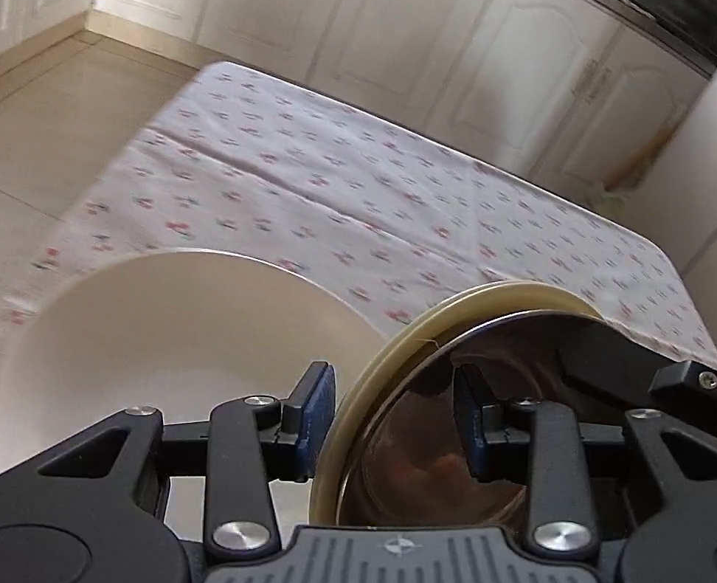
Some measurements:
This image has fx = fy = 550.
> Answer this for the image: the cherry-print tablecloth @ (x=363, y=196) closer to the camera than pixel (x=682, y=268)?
Yes
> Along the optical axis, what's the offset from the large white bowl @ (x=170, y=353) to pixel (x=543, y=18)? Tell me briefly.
About 1.06 metres further away.
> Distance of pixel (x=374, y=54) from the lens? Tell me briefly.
It's 1.41 metres away.
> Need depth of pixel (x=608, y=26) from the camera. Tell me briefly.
Its depth is about 1.25 metres.
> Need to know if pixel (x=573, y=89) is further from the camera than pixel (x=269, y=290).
Yes
